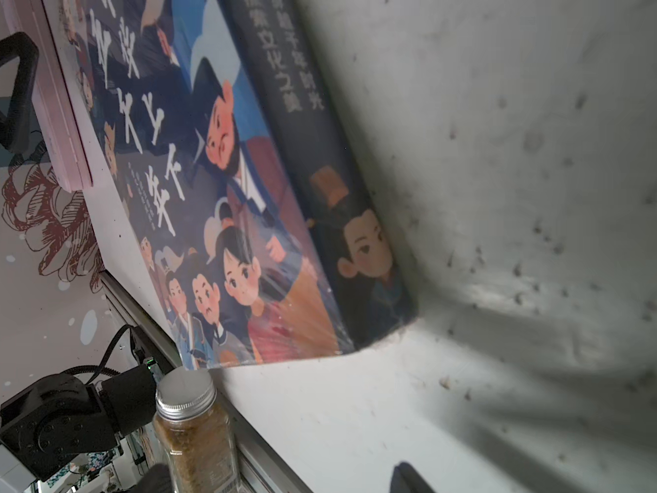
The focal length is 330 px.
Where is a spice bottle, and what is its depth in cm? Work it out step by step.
Location: (199, 450)
Opposite edges: (164, 454), (233, 434)
Apparent span = √((233 - 164)² + (454 - 434)²) = 72 px
Real span ≈ 5.0 cm
Depth = focal length · real span / apparent span = 330 · 5.0 / 72 = 22.9 cm
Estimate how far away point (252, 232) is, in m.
0.110
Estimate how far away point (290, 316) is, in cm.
10.6
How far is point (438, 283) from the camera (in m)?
0.092
